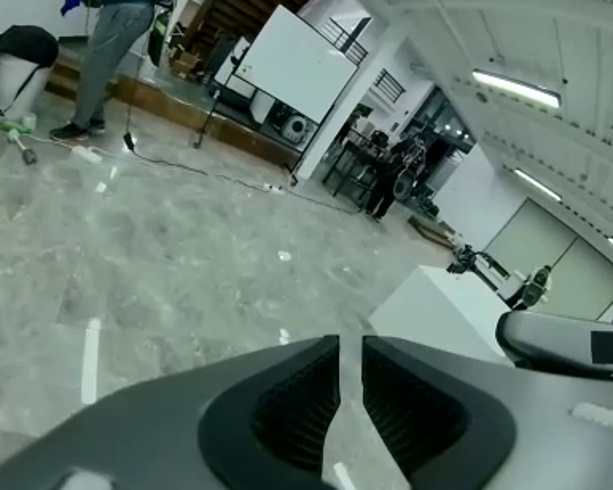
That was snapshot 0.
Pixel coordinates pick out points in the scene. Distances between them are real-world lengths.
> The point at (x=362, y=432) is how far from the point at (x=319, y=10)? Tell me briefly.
It comes to 434 centimetres.
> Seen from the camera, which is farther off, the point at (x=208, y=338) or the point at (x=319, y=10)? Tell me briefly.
The point at (x=319, y=10) is more distant.
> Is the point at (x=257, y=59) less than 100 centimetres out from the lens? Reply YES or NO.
NO
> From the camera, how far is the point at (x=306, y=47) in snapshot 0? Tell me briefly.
Its depth is about 209 centimetres.
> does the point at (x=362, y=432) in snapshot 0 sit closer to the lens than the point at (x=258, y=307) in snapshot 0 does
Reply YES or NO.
YES
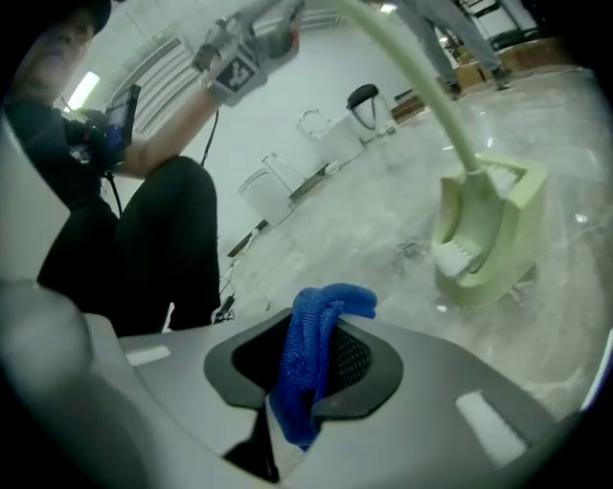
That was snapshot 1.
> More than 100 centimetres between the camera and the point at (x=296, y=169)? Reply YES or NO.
YES
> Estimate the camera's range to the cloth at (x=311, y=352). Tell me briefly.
7 centimetres from the camera.
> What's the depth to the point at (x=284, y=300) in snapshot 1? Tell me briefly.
Approximately 34 centimetres.
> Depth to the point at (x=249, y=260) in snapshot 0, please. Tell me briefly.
Roughly 154 centimetres from the viewpoint.
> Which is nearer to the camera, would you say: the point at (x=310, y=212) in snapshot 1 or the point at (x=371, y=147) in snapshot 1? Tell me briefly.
The point at (x=310, y=212) in snapshot 1 is nearer the lens.
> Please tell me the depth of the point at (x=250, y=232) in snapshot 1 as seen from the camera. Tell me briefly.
Roughly 195 centimetres from the viewpoint.
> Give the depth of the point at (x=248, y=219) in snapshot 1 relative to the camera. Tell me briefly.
Maybe 192 centimetres.
